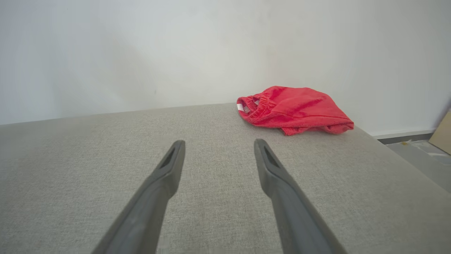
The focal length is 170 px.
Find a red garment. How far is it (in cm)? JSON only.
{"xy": [296, 109], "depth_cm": 30.6}
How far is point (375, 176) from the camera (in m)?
0.229
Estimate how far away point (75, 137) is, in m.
0.306
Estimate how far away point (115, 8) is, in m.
0.446
